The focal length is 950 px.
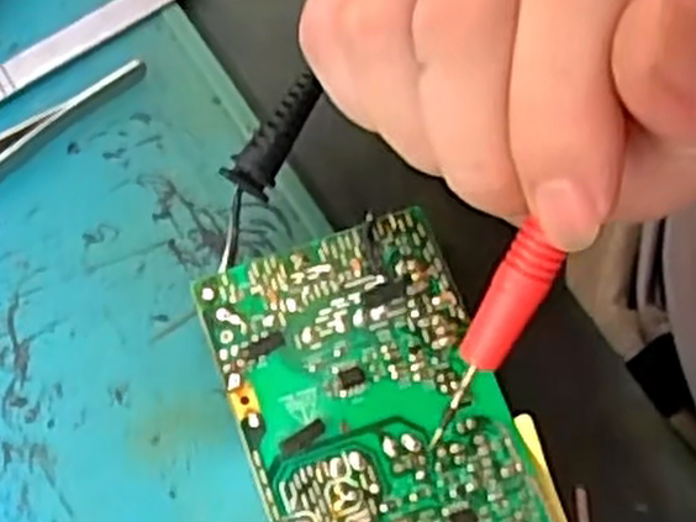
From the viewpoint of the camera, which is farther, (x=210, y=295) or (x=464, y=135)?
(x=210, y=295)

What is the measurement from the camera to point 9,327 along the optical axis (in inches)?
9.03

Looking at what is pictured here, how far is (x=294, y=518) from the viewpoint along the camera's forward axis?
0.202m

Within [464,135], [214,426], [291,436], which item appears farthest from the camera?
[214,426]

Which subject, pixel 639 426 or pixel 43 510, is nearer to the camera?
pixel 43 510

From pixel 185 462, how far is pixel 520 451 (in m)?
0.076

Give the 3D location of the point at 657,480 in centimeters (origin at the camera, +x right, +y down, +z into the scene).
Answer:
(7.1, 5.2, 23.8)

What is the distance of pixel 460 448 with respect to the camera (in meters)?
0.210

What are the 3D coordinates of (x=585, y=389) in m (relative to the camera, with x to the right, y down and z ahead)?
(0.057, 0.031, 0.244)

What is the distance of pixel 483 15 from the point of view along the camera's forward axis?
0.163m

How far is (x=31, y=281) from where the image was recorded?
0.234 m

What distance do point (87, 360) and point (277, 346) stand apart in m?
0.051

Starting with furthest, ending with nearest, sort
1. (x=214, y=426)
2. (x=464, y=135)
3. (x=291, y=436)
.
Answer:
(x=214, y=426), (x=291, y=436), (x=464, y=135)

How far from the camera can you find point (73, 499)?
0.716 ft

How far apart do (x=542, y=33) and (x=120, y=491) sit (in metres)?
0.138

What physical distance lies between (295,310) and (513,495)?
0.061m

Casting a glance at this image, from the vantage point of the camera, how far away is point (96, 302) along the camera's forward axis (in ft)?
0.768

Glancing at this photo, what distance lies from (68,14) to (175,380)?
0.355 feet

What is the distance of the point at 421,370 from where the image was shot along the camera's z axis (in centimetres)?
21.4

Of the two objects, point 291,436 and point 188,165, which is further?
point 188,165

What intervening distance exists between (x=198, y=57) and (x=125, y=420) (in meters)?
0.101

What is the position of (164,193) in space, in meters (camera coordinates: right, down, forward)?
(-0.048, -0.018, 0.245)

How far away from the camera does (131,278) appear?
237mm
